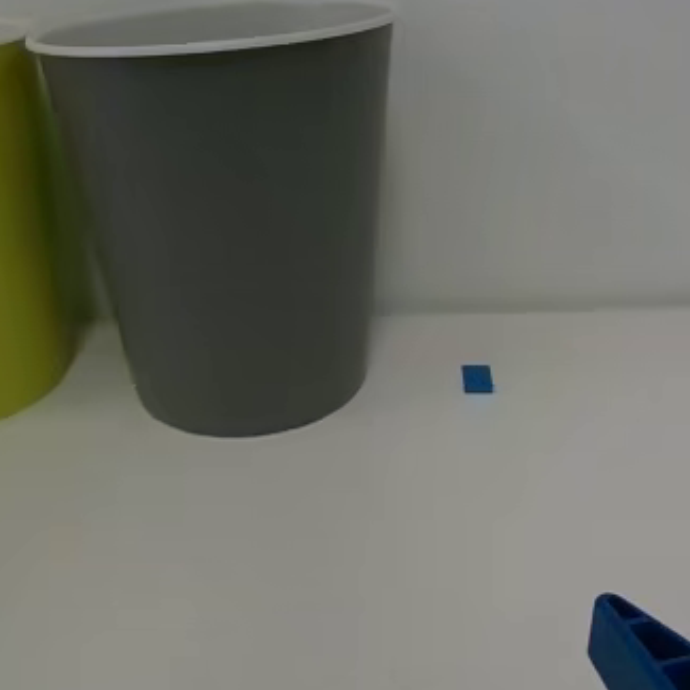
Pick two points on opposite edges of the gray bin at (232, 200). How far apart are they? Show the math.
Real size ≈ 28.2 cm
Edges: (209, 8), (227, 434)
Size in pixels = √((227 − 209)² + (434 − 8)²) = 426 px
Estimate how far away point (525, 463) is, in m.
0.475
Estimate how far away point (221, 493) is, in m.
0.469
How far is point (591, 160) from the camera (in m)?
0.583
